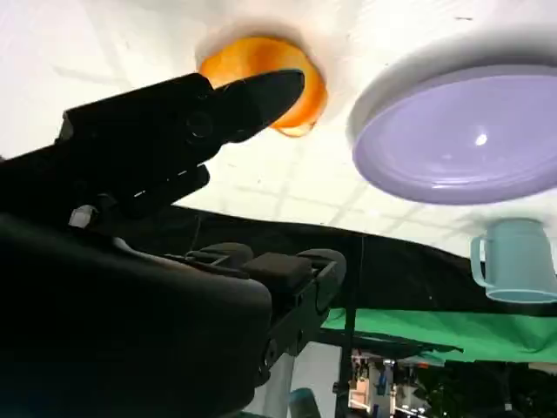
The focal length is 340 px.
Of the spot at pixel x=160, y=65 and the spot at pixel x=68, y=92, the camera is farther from the spot at pixel x=68, y=92.
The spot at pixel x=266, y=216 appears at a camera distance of 0.560m.
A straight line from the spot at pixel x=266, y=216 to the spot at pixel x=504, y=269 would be 0.336m long.
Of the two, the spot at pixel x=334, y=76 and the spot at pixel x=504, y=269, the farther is the spot at pixel x=504, y=269.
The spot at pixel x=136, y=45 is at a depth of 0.270m.
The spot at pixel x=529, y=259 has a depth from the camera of 0.406m.
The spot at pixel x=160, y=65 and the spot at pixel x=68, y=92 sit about 0.121m from each other.
